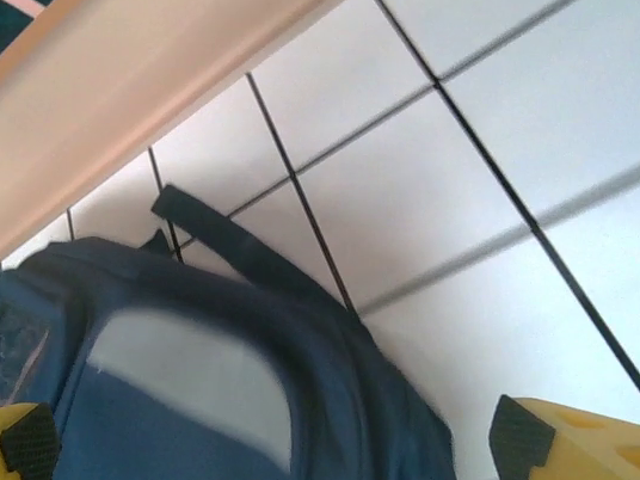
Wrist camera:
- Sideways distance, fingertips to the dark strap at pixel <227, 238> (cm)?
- Left by 2.6 cm
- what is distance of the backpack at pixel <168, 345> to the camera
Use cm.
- Approx. 20.8 cm
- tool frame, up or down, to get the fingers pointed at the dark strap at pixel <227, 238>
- Down
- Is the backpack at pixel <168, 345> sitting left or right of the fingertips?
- Left
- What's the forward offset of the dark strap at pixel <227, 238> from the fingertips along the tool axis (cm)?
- Approx. 22.0 cm
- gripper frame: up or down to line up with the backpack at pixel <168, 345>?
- Down
